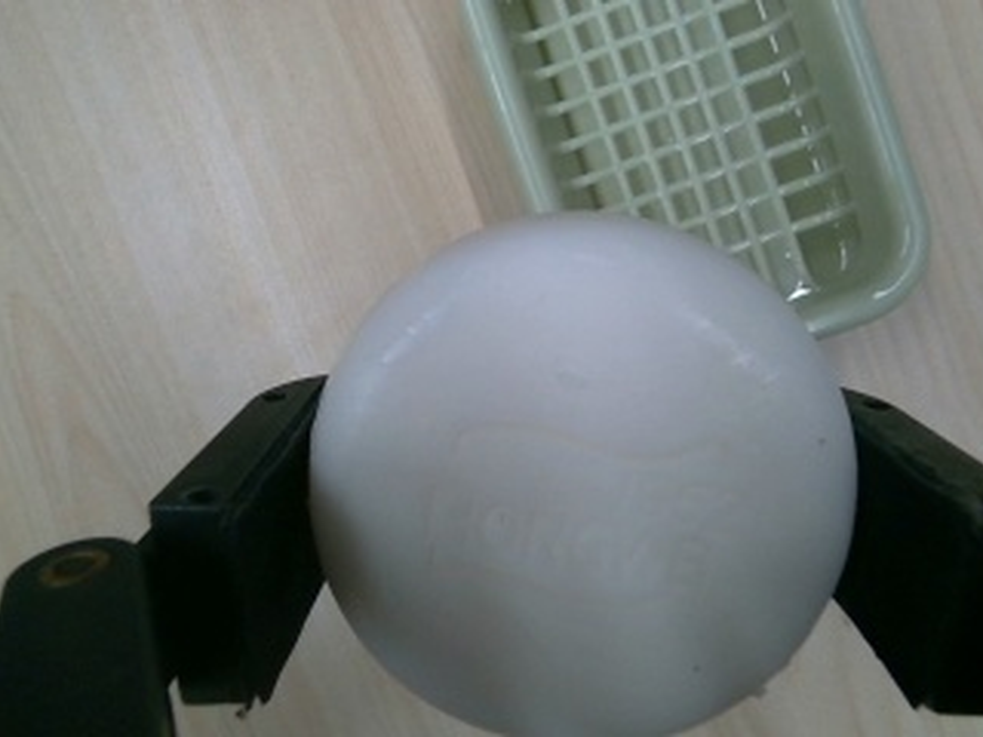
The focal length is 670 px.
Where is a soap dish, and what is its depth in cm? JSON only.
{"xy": [723, 139], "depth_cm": 17.1}
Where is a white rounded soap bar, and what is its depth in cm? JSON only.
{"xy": [582, 468], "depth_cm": 6.7}
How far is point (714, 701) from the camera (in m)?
0.07
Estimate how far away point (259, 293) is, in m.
0.20
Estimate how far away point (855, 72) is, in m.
0.15
